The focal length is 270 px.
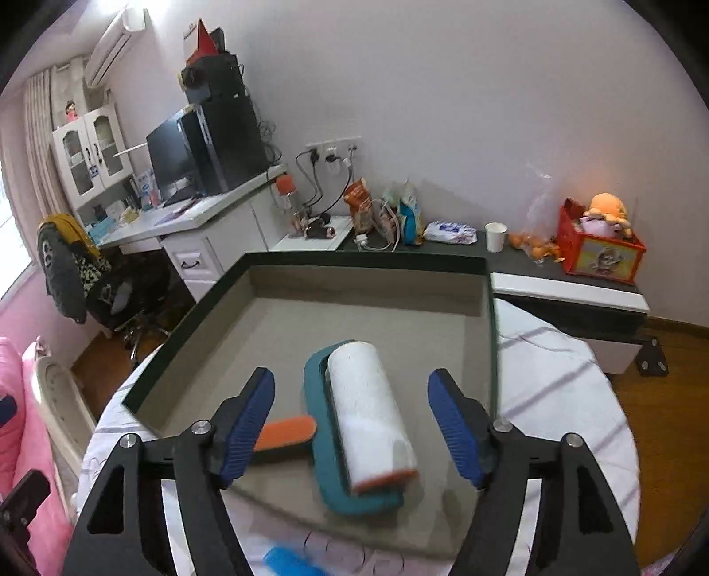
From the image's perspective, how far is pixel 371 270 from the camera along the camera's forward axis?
274 millimetres

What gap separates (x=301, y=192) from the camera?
1137mm

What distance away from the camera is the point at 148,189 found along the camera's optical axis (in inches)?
56.15

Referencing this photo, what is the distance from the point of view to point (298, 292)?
31.7 centimetres

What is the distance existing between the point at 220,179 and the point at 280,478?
98.5 centimetres

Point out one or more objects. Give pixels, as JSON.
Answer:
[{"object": "red toy box", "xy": [598, 253]}]

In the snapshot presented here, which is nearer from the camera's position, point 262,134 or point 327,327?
point 327,327

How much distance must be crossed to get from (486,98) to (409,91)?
0.874ft

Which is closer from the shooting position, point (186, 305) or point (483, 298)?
point (483, 298)

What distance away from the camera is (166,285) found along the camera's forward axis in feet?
4.47

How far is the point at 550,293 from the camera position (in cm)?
64.5

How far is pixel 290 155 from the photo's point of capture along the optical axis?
1.05 metres

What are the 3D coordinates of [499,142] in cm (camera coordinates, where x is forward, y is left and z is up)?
(70.0, -50.5, 54.0)

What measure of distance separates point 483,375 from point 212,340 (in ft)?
0.87

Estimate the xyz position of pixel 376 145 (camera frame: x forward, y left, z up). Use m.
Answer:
(0.898, -0.102, 0.588)

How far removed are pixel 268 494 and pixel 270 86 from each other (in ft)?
4.18

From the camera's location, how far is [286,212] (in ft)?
3.40

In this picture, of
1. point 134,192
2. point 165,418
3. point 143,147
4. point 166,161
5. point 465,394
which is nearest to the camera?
point 465,394
